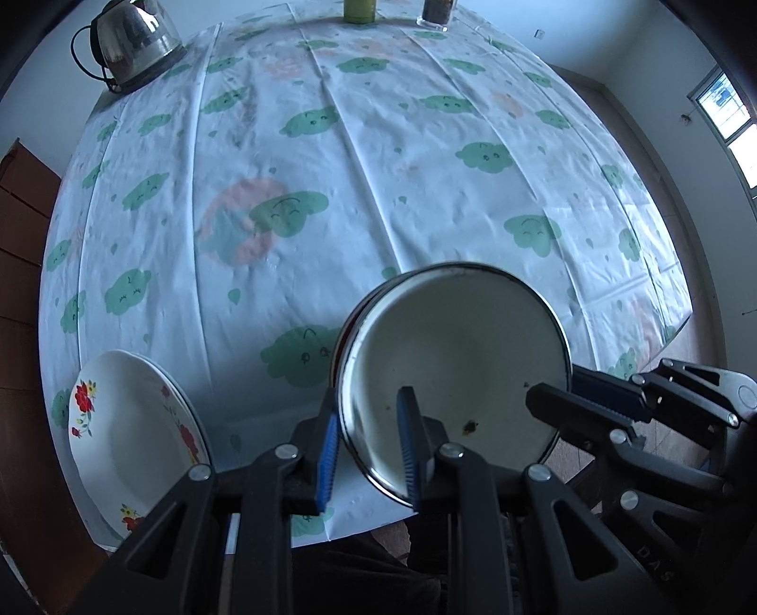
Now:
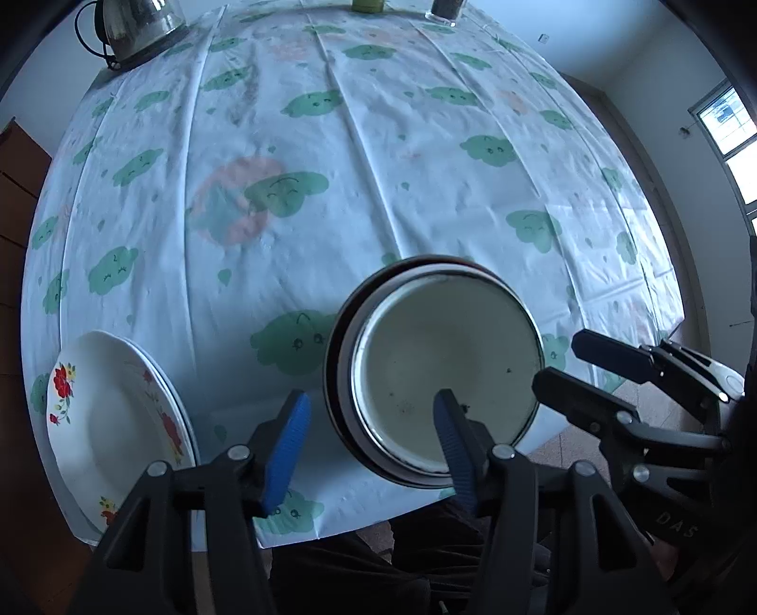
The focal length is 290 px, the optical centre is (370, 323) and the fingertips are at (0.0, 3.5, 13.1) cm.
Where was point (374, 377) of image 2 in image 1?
[371, 387]
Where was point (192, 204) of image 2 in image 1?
[200, 227]
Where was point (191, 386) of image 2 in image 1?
[207, 400]
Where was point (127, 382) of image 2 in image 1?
[146, 397]
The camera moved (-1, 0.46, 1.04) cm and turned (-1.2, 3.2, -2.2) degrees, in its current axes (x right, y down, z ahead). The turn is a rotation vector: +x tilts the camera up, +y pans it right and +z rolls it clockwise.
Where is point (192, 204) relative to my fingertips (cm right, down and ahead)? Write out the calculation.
Match in image 1: (200, 227)
Lens distortion: too large to triangulate
Depth ≈ 20.1 cm
Right of the camera ≈ -15.4 cm
Down from the camera ≈ -10.3 cm
From the fingertips = (right, down, depth) - fingertips = (-15.4, -10.3, 20.1) - (0.0, 3.5, 13.1) = (-15.4, -13.8, 7.0) cm
Between the fingers? no
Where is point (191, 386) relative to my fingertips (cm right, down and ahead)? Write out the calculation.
Match in image 1: (207, 400)
Lens distortion: too large to triangulate
Depth ≈ 18.2 cm
Right of the camera ≈ -13.3 cm
Down from the camera ≈ 4.7 cm
From the fingertips = (right, down, depth) - fingertips = (-13.3, 4.7, 18.2) - (0.0, 3.5, 13.1) = (-13.3, 1.2, 5.1) cm
Between the fingers? no
